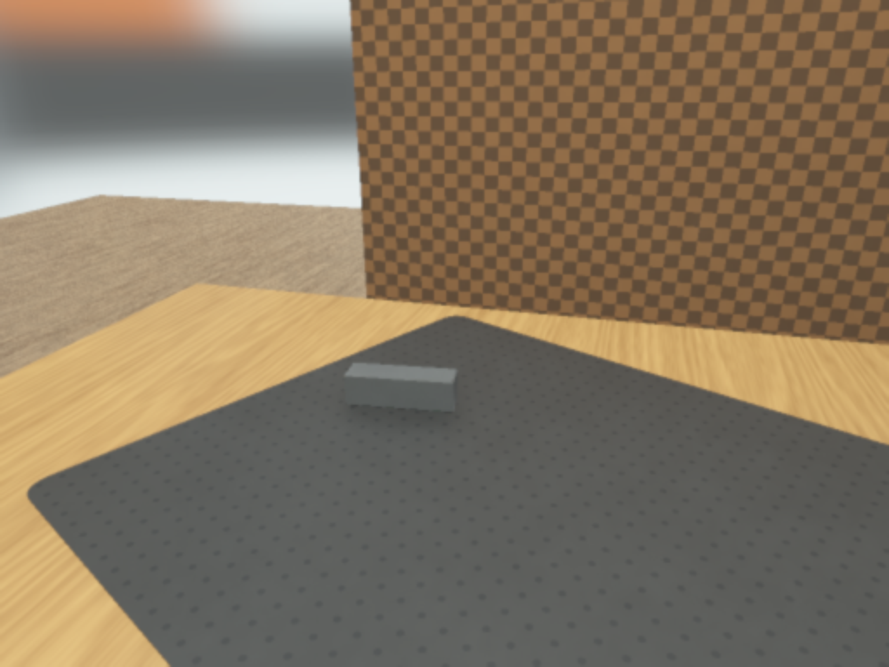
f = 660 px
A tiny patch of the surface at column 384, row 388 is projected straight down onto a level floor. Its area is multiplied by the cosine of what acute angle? Approximately 89 degrees
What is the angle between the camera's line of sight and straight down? Approximately 68 degrees
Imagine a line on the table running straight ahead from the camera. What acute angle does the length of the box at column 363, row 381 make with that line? Approximately 80 degrees
